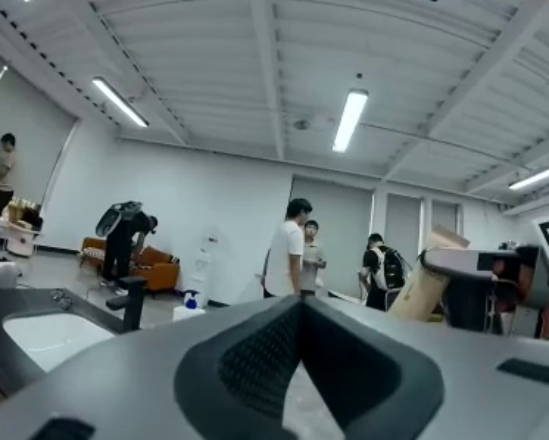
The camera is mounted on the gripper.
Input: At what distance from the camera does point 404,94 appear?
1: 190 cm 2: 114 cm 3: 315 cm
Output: 1
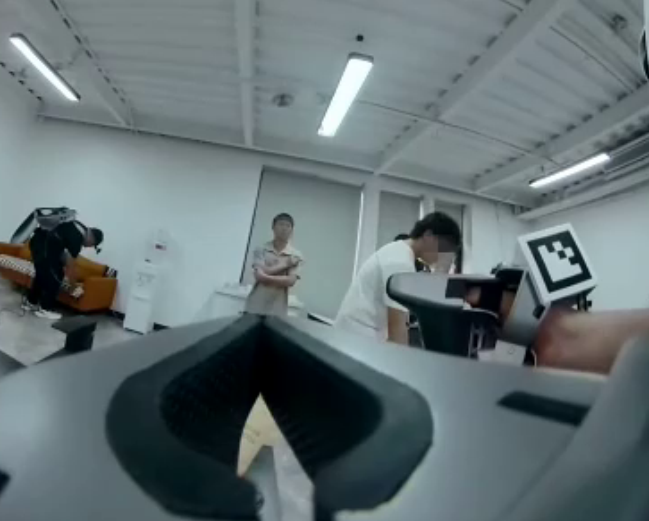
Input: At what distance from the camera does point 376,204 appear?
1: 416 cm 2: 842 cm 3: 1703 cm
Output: 1
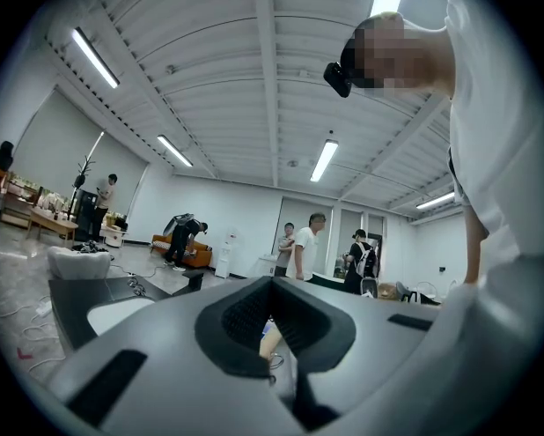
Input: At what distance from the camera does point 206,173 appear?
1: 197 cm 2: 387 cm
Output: 2
